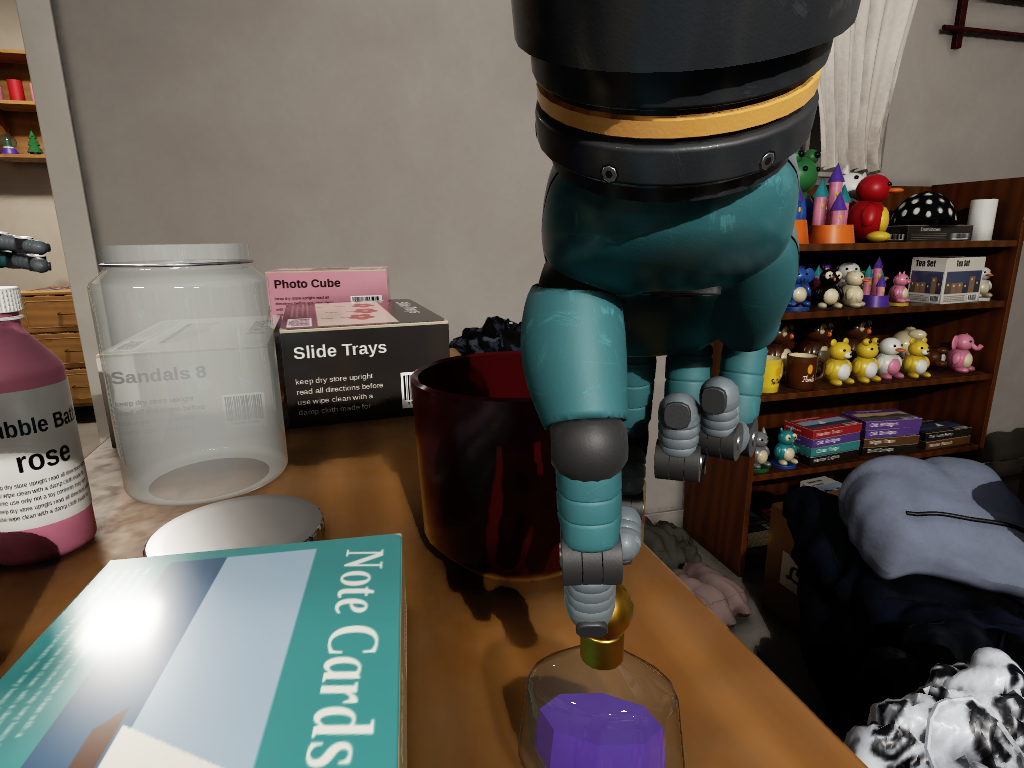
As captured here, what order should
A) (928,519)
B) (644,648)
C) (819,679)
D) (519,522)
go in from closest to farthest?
(644,648)
(519,522)
(928,519)
(819,679)

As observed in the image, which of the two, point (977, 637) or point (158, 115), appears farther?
point (158, 115)

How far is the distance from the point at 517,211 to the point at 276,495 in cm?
126.1

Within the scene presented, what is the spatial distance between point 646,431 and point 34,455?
41.4 centimetres

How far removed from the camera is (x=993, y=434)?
231.4 cm

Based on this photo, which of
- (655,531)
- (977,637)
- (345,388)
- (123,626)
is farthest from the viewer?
(655,531)

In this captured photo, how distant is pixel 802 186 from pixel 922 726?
138.5cm

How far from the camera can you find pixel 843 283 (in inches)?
68.00

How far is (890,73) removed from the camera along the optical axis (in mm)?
1753

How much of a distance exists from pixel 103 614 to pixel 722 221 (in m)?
0.316

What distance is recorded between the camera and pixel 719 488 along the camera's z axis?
5.746 ft

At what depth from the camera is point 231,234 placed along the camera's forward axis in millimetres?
1420

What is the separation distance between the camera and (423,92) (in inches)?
57.67

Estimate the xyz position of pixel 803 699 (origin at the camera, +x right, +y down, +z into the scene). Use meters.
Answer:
(0.619, 0.670, 1.248)

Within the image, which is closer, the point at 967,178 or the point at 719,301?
the point at 719,301

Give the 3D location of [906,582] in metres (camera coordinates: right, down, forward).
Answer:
(0.704, 0.354, 1.048)

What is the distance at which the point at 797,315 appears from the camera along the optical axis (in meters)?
1.546

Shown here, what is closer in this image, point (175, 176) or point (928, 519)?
point (928, 519)

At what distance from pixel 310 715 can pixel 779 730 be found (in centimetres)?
20.7

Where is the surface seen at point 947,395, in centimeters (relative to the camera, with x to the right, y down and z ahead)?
(143.3, 3.8, 193.3)

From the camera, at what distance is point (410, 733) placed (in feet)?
0.885

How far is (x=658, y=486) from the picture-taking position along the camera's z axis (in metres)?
1.932

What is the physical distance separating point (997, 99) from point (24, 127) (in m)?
4.515
